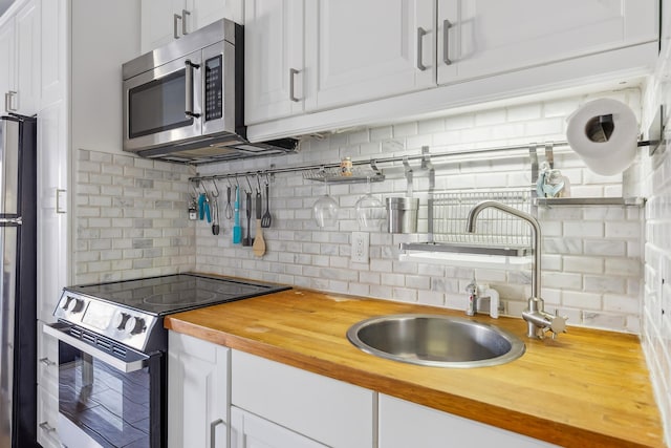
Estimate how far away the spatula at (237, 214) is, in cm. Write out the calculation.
Edge pixels: (237, 184), (237, 244)
Actual size ≈ 32.9 cm
Size in pixels = 244 − 184 = 60 px
Focal length ≈ 400 px
Depth = focal length × actual size ÷ size in pixels = 400 × 32.9 ÷ 60 = 219.3 cm
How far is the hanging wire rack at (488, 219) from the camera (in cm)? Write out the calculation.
Edge pixels: (432, 211), (534, 211)
Actual size ≈ 37.4 cm
Size in pixels = 534 − 432 = 102 px
Depth = focal length × actual size ÷ size in pixels = 400 × 37.4 ÷ 102 = 146.7 cm
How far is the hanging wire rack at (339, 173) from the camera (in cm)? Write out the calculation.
Edge pixels: (304, 175), (382, 171)
Actual size ≈ 34.2 cm
Size in pixels = √((382 − 304)² + (175 − 171)²) = 78 px
Depth = focal length × actual size ÷ size in pixels = 400 × 34.2 ÷ 78 = 175.4 cm
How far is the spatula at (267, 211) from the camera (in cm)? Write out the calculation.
Edge pixels: (268, 183), (265, 228)
Actual size ≈ 23.9 cm
Size in pixels = √((268 − 265)² + (228 − 183)²) = 45 px
Depth = focal length × actual size ÷ size in pixels = 400 × 23.9 ÷ 45 = 212.4 cm
